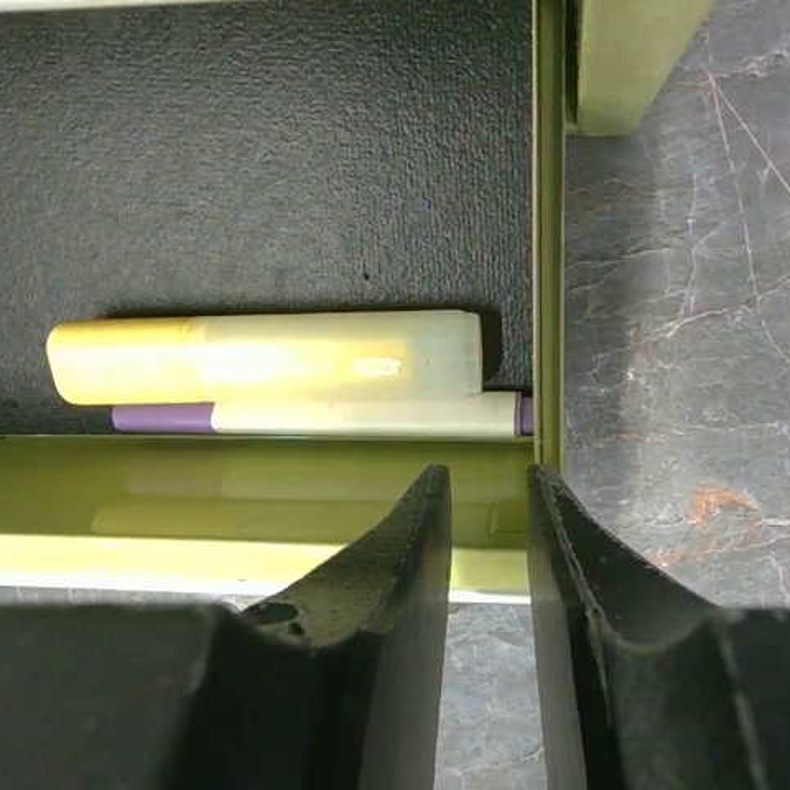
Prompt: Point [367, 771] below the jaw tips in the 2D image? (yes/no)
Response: yes

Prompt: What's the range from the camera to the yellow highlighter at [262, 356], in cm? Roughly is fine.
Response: 19 cm

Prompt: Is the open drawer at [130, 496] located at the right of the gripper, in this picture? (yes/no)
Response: no

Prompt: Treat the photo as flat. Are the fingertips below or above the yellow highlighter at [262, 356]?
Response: below

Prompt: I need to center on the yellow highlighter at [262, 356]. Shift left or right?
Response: left

